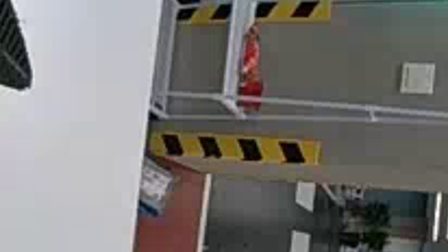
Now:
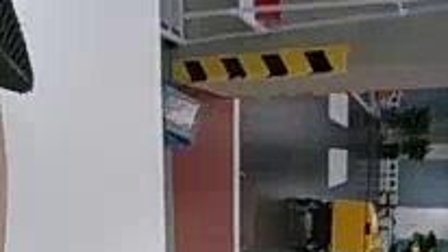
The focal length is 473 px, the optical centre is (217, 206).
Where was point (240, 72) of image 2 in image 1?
[215, 152]
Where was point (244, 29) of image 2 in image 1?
[225, 113]
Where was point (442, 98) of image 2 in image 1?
[403, 196]
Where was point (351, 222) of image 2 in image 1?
out of view
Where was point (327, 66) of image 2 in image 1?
[300, 157]
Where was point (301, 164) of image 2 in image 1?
[264, 243]
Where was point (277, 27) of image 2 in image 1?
[256, 115]
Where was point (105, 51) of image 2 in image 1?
[90, 144]
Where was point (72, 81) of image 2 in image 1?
[53, 173]
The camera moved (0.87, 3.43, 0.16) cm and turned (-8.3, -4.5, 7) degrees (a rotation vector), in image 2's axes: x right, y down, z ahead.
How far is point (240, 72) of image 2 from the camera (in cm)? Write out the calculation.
Same point in image 1: (215, 152)
Lens distortion: small
Without the rotation = (215, 152) rotated by (8.3, 4.5, -7) degrees = (242, 79)
Parallax in y = 79 - 72 = 7 px, too small to triangulate
Depth by eye ≈ 210.3 cm
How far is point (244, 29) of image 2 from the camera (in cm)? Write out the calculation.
Same point in image 1: (225, 113)
Lens distortion: small
Without the rotation = (225, 113) rotated by (8.3, 4.5, -7) degrees = (247, 36)
Parallax in y = 36 - 29 = 7 px, too small to triangulate
Depth by eye ≈ 202.0 cm
